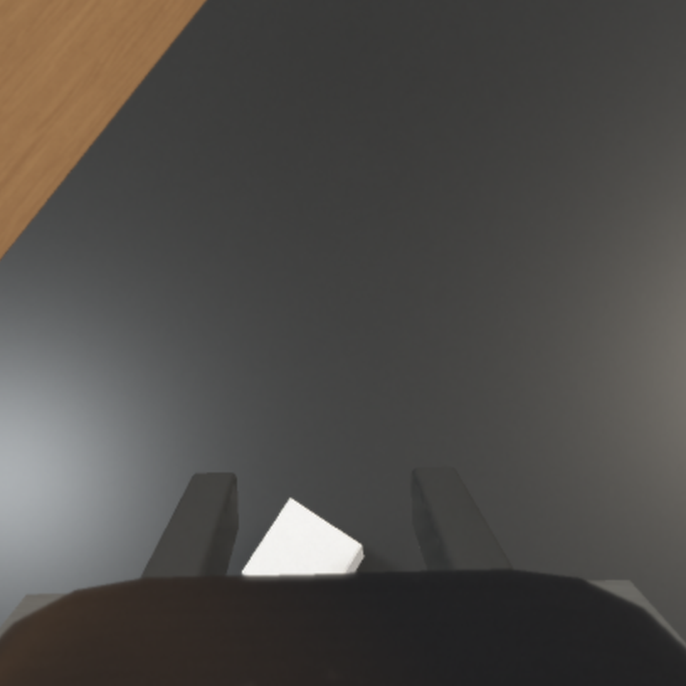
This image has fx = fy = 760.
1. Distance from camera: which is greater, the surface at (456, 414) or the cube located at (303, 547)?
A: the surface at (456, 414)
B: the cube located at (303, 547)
A
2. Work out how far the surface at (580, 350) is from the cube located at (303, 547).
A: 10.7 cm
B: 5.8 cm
A
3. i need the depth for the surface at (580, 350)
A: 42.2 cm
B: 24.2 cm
B
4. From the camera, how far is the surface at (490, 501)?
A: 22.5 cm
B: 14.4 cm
A
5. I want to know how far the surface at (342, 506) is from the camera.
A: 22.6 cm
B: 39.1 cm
A
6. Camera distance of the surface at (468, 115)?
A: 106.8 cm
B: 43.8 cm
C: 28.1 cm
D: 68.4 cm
C
